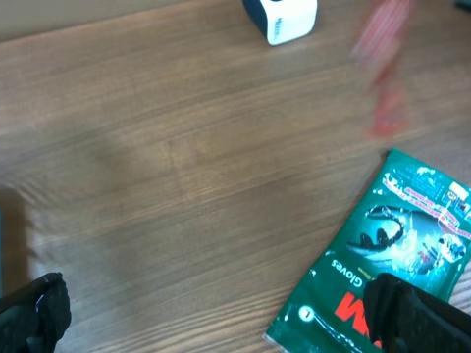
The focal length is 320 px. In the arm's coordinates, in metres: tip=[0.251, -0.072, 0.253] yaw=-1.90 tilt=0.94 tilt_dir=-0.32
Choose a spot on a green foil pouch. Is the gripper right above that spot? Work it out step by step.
Green foil pouch: pixel (411, 234)
Spot straight below the gripper: (221, 327)
Offset right in the picture ≈ 0.217 m
Offset up in the picture ≈ 0.096 m
Picture right, in the arm's axes = (cos(yaw), sin(yaw)) = (cos(-1.90), sin(-1.90)) = (-0.323, -0.946)
Picture up, in the arm's axes = (-sin(yaw), cos(yaw)) = (0.946, -0.323)
Move = offset right × picture right + offset up × picture up = 0.217 × (-0.323, -0.946) + 0.096 × (0.946, -0.323) = (0.021, -0.236) m
Goal = tip + move = (0.251, -0.072) + (0.021, -0.236) = (0.272, -0.308) m
Distance to move = √(0.021² + (-0.236)²) = 0.237 m
Lined up (within 0.02 m)? 0.237 ≥ 0.02, so no
